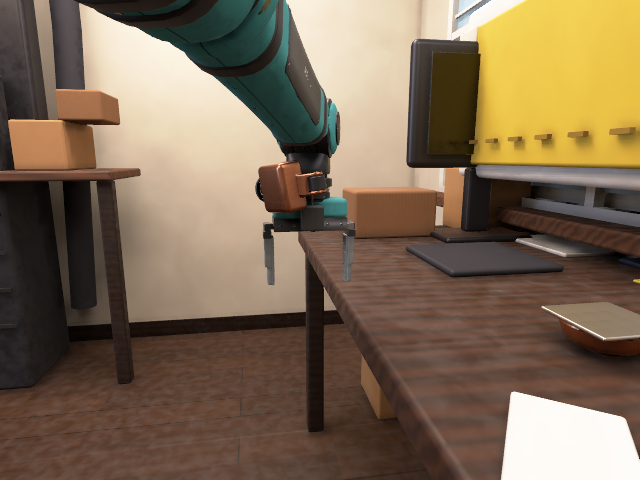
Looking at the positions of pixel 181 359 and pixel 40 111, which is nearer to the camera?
pixel 40 111

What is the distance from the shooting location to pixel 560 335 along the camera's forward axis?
1.915 feet

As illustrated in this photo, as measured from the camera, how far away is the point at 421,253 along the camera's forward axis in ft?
3.329

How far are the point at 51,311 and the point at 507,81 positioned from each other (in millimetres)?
2174

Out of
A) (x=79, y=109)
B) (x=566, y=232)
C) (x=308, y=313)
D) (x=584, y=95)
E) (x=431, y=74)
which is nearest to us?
(x=584, y=95)

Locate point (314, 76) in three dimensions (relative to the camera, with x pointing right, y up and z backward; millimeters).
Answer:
(-6, 178, -445)

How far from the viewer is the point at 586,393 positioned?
440 millimetres

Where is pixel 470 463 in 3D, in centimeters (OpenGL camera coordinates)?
(12.5, -18.6, -33.9)

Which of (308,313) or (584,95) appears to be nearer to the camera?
(584,95)

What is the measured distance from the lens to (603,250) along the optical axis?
3.498 feet

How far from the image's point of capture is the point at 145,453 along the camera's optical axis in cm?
142.2

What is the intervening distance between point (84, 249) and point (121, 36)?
3.560 feet

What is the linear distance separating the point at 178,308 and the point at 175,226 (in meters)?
0.481

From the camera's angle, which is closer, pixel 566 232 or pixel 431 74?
pixel 566 232

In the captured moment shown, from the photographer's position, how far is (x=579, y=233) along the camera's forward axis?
1.016 meters

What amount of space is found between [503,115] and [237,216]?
1.580 m

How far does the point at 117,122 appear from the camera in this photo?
1848 millimetres

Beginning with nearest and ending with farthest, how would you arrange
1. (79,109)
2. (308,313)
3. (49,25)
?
(308,313), (79,109), (49,25)

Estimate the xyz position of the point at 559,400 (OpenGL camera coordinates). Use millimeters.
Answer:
(251, -168, -427)

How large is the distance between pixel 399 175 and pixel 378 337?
195.4 cm

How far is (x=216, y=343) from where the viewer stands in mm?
2267

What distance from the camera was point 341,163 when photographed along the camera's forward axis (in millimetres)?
2351

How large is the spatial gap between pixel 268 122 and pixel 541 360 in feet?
1.441
